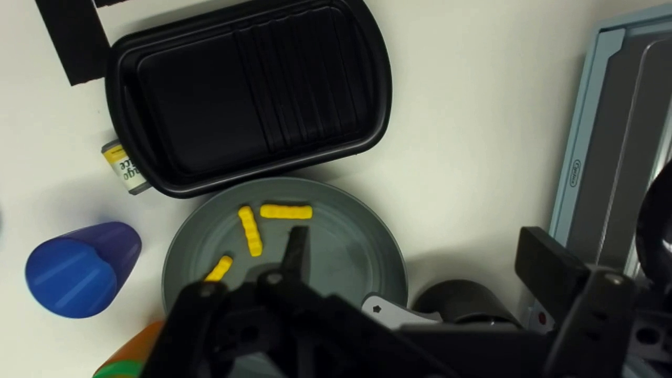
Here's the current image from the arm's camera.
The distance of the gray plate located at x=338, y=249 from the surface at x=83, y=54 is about 320 mm.
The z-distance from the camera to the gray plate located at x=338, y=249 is 423 mm.
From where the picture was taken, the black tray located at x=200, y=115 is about 386 mm away.
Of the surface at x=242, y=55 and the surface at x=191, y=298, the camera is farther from the surface at x=242, y=55.
